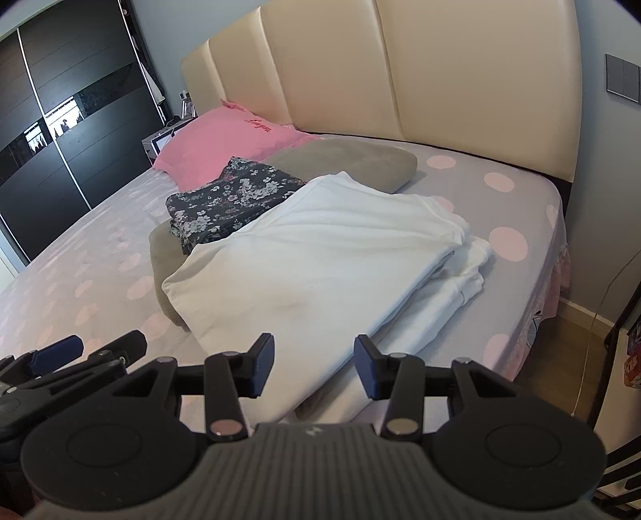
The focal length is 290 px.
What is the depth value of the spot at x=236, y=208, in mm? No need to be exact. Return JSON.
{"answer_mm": 513}
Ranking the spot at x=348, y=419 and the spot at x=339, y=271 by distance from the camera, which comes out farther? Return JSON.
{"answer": "spot at x=339, y=271"}
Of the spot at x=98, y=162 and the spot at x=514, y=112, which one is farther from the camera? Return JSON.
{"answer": "spot at x=98, y=162"}
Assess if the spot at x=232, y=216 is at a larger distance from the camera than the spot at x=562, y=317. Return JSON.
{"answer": false}
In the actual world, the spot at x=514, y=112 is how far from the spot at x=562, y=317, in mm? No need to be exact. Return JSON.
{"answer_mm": 690}
